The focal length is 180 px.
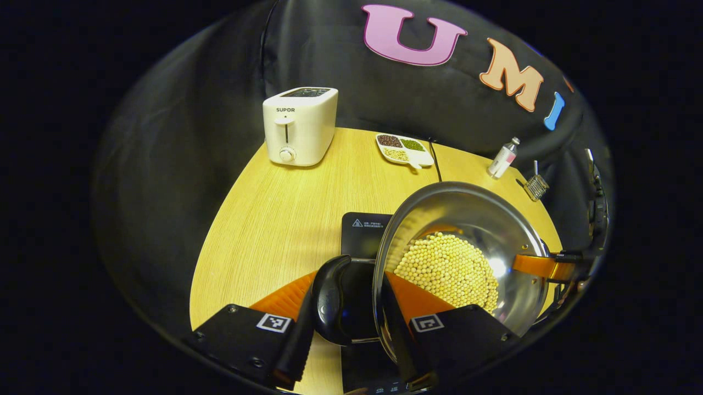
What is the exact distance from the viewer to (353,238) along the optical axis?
0.745 feet

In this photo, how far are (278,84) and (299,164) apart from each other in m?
0.400

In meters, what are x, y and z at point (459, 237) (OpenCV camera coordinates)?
(0.148, 0.056, 0.205)

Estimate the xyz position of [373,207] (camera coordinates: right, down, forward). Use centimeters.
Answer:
(4.1, 1.2, 33.1)

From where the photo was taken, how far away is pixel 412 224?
6.87 inches

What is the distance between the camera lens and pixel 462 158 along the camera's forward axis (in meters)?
0.533

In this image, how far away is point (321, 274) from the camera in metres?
0.115

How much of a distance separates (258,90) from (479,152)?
901 millimetres

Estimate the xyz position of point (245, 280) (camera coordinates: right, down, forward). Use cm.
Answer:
(-16.1, 13.3, 20.4)

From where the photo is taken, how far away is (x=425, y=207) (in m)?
0.170

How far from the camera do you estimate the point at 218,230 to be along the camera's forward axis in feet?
0.815

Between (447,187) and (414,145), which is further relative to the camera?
(414,145)

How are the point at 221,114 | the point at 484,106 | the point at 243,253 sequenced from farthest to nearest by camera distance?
the point at 484,106 > the point at 221,114 > the point at 243,253

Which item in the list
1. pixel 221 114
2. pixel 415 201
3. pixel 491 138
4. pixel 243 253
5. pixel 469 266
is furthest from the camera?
pixel 491 138

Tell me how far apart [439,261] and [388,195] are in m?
0.205

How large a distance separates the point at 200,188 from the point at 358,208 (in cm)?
45.5

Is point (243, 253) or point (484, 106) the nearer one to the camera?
point (243, 253)

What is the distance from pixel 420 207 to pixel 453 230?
0.090 meters

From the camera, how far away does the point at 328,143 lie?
0.418 metres

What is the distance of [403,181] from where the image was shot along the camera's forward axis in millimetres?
393

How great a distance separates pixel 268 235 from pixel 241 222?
6.4 cm

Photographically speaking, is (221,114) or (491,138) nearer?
(221,114)

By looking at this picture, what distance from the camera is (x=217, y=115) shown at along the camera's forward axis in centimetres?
33.2
